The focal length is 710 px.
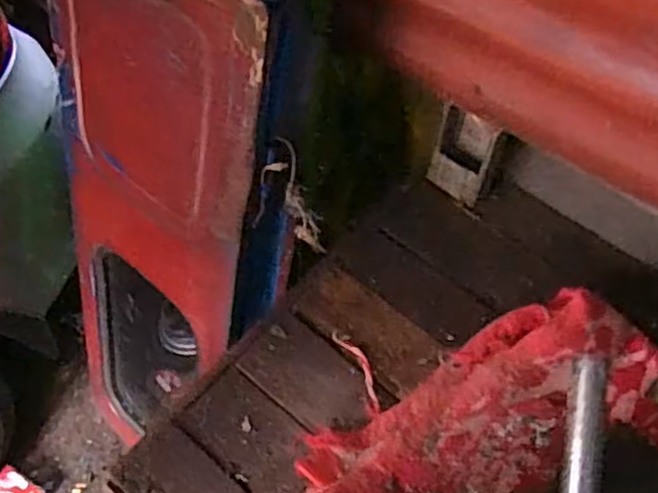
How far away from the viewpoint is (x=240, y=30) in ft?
2.270

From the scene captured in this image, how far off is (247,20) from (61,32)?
33.7cm

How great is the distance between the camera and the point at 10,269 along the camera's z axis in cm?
124.4

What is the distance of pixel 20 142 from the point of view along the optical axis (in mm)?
1183

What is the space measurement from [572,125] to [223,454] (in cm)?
49.2

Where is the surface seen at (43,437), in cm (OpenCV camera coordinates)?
(-64.9, 43.0, 150.0)

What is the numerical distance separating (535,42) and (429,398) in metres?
0.363

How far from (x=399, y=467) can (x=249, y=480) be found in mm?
161

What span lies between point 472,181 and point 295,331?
28.3 cm

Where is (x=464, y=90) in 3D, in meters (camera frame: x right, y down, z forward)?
(0.138, -0.158, 0.834)

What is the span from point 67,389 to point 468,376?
1.064 metres

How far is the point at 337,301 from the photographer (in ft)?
2.838

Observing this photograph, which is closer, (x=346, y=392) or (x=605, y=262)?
(x=346, y=392)

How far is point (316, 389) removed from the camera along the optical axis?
31.46 inches

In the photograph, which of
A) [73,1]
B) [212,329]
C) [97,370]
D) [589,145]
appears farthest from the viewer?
[97,370]

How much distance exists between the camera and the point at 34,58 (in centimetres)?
118.1

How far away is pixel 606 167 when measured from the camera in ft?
2.560

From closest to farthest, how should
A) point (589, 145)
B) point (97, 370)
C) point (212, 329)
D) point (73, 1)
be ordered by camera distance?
point (589, 145) < point (73, 1) < point (212, 329) < point (97, 370)

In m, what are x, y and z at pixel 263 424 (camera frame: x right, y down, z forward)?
(-0.075, 0.201, 0.775)

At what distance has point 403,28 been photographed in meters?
0.828

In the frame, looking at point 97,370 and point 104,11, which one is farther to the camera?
point 97,370

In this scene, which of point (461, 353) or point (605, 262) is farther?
point (605, 262)

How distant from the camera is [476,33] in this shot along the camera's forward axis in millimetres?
792
